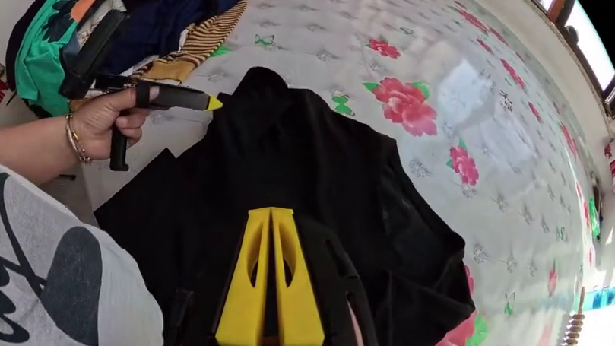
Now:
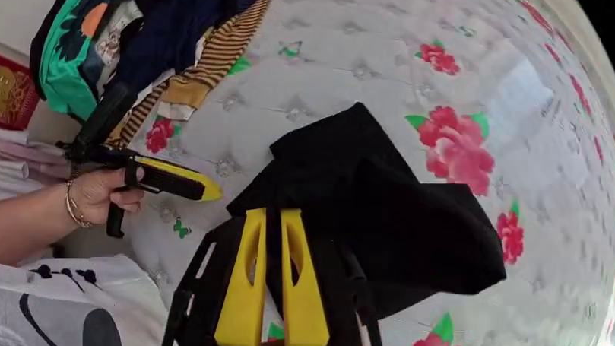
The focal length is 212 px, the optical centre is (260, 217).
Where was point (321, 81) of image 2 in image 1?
[292, 61]
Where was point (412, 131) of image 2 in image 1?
[368, 93]
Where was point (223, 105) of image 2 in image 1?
[208, 77]
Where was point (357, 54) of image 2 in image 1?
[319, 44]
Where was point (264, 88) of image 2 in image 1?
[245, 65]
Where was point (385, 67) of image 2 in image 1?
[342, 53]
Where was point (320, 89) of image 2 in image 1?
[292, 66]
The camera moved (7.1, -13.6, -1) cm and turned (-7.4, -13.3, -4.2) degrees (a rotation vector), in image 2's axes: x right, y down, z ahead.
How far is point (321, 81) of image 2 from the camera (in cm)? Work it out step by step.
In image 1: (292, 61)
Lens distortion: too large to triangulate
Depth ≈ 32.3 cm
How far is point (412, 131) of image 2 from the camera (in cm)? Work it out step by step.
In image 1: (368, 93)
Lens distortion: too large to triangulate
Depth ≈ 26.9 cm
